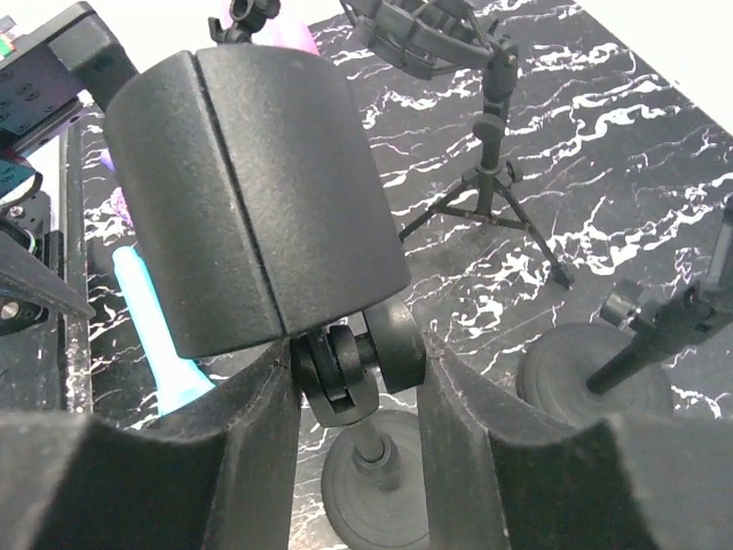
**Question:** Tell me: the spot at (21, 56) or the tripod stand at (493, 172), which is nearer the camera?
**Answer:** The spot at (21, 56)

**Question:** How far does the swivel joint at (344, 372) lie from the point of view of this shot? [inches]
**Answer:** 5 inches

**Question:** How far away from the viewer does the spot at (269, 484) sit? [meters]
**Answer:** 0.08 meters

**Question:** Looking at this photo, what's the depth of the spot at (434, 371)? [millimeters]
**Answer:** 106 millimeters

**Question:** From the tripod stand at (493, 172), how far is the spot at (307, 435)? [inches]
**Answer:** 11 inches

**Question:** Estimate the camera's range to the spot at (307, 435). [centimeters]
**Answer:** 38 centimeters

